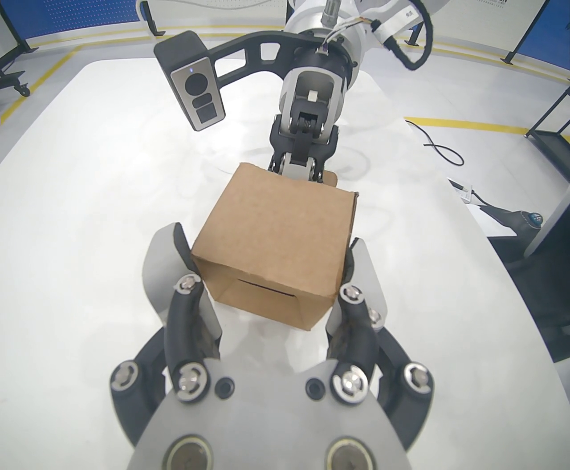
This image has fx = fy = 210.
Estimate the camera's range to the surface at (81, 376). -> The camera is 14.0 cm from the surface at (81, 376).
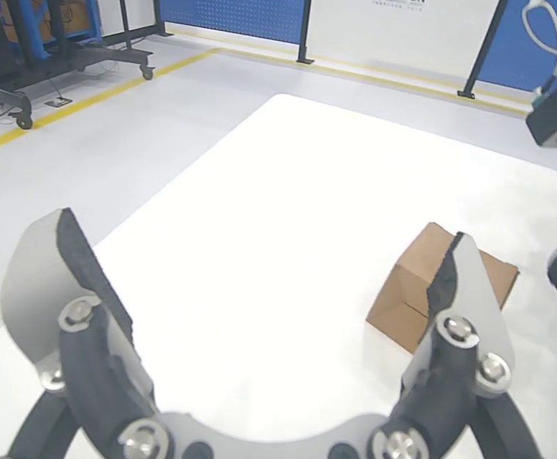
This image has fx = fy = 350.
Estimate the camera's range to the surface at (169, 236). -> The camera is 37.7 cm from the surface at (169, 236).
